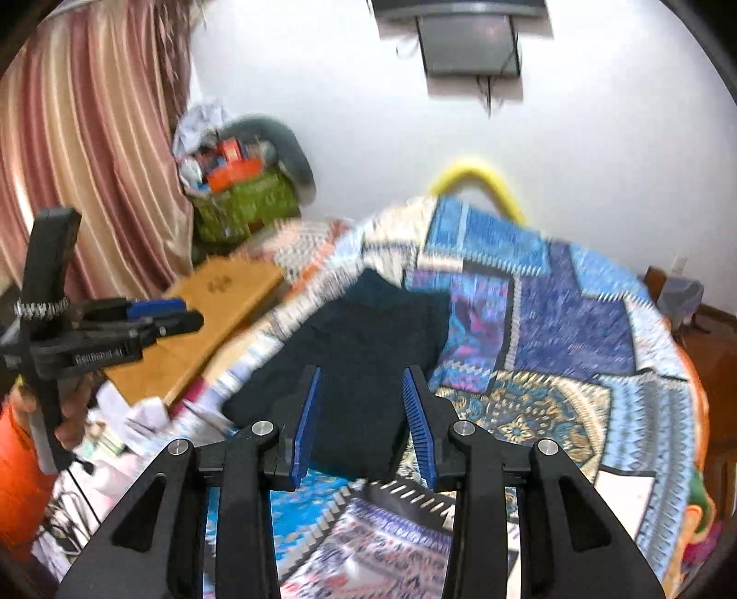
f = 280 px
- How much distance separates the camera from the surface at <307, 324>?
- Roughly 0.469 m.
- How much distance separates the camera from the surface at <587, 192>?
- Roughly 0.906 m.
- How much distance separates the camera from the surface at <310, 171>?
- Roughly 1.434 m.
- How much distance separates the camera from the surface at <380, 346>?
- Roughly 0.400 m.
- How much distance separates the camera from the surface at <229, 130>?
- Roughly 1.265 m.
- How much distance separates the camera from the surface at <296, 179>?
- Roughly 1.457 m.
